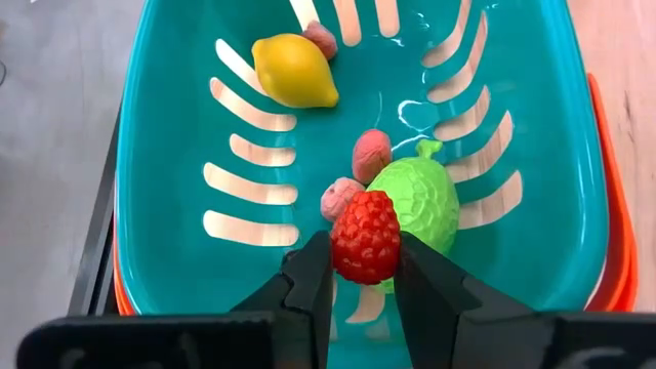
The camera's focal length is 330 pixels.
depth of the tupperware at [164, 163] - 0.140 m
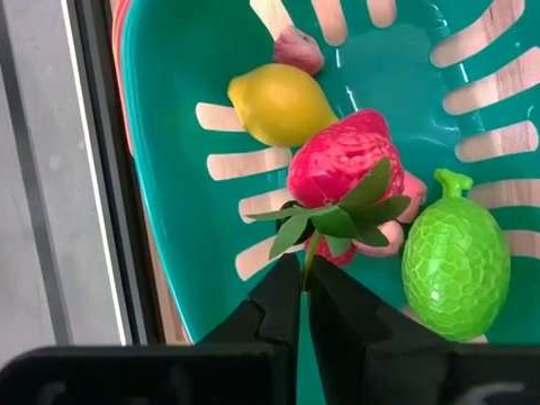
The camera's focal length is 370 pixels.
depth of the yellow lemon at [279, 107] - 0.185 m
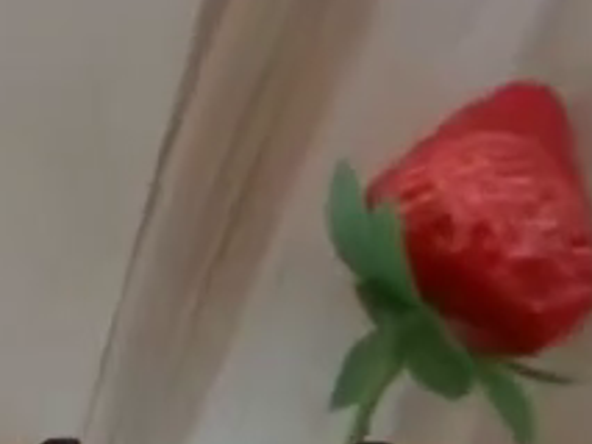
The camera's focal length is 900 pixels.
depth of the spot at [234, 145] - 0.134 m
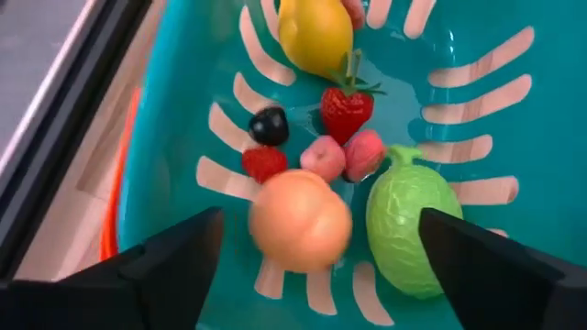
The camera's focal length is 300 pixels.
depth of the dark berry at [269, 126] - 0.172 m
